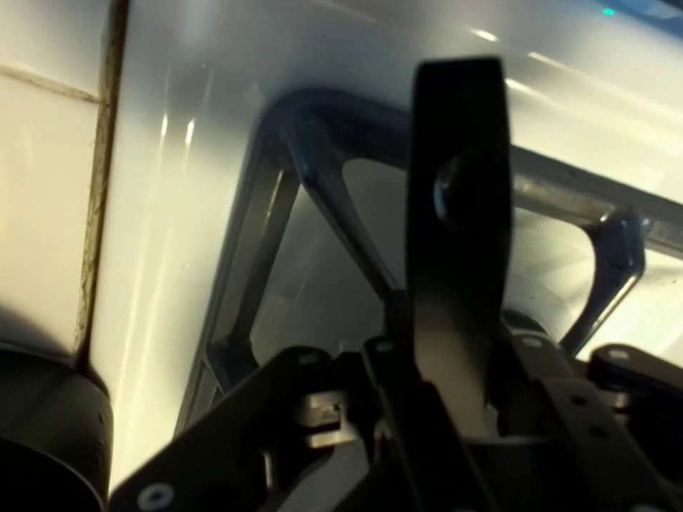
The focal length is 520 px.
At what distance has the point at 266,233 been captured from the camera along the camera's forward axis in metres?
0.19

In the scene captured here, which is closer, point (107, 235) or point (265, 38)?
point (265, 38)

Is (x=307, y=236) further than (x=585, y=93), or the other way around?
(x=307, y=236)

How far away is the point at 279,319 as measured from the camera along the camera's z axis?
0.761 feet

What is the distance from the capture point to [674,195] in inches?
7.10

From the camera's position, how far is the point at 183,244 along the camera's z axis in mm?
193

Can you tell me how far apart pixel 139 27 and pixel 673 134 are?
167 mm

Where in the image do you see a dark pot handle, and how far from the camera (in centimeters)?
(460, 143), 10.7 centimeters

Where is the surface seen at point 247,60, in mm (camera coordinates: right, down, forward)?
(-28, -58, 156)

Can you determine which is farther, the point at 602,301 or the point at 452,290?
the point at 602,301

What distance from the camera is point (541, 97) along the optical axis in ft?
0.53

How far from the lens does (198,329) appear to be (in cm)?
21.6

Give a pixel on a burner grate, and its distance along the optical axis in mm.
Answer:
(245, 264), 198 mm

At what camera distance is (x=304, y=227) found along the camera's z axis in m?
0.20

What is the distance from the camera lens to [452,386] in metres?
0.13

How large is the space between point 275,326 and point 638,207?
0.493 ft

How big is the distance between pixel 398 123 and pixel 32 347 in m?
0.17

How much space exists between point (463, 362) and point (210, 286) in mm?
112

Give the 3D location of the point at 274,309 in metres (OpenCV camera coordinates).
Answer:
(-0.029, 0.024, 0.228)
